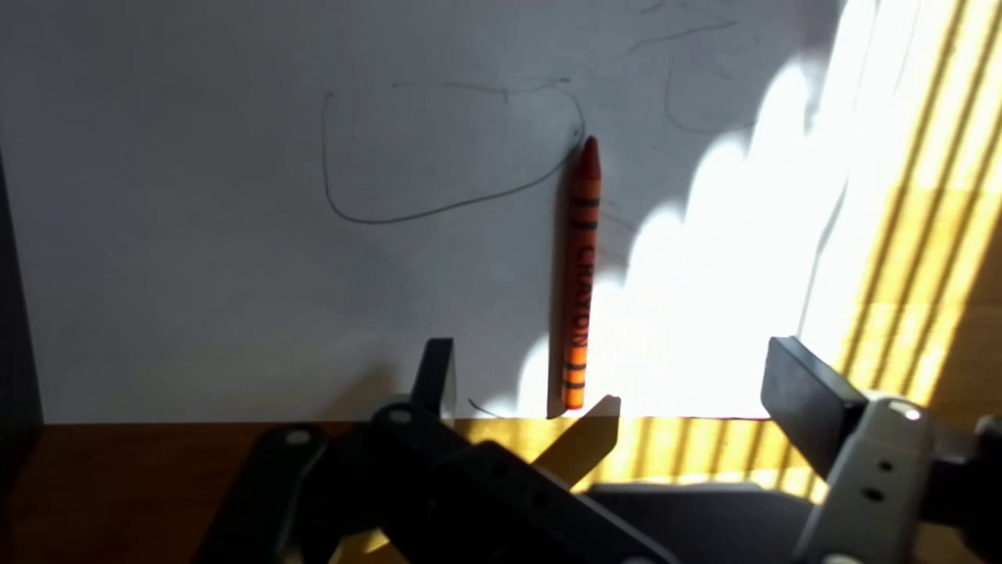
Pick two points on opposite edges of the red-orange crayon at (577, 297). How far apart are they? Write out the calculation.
Real size ≈ 8.5 cm
Edges: (569, 409), (589, 136)
Apparent size = sqrt((589 - 569)^2 + (409 - 136)^2) = 274 px
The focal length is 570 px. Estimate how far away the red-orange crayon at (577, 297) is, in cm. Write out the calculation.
Distance from the camera = focal length * real size / apparent size = 570 * 8.5 / 274 = 17.7 cm
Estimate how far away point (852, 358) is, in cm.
20.7
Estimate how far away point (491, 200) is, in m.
0.160
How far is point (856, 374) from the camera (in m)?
0.209
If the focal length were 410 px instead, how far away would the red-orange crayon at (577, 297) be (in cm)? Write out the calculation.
Distance from the camera = focal length * real size / apparent size = 410 * 8.5 / 274 = 12.7 cm
